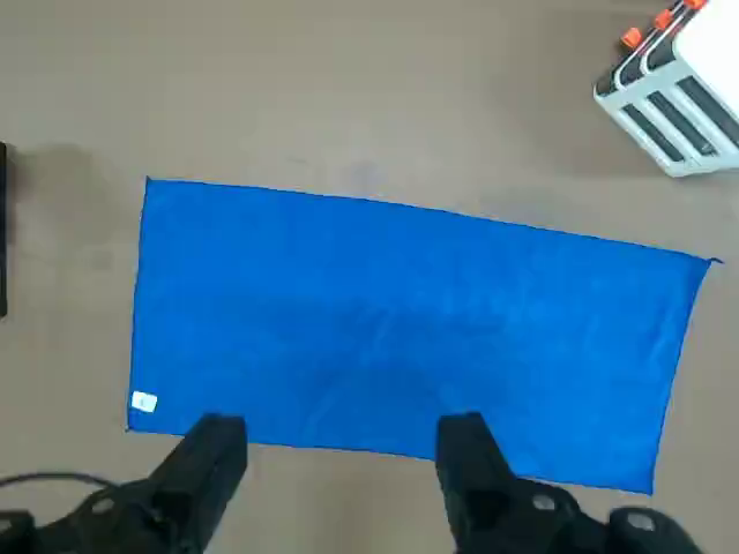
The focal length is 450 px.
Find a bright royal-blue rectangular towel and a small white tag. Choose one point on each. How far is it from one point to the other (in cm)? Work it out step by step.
Bright royal-blue rectangular towel: at (340, 322), depth ≈ 59.6 cm
Small white tag: at (142, 401), depth ≈ 60.3 cm
Difference in the image plane ≈ 29.0 cm
Depth difference = 60.3 − 59.6 = 0.7 cm
Distance = √(difference in the image plane² + depth difference²) = √(29.0² + 0.7²) = 29.0 cm
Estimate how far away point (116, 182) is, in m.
0.577
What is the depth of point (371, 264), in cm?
58.8
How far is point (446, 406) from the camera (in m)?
0.615
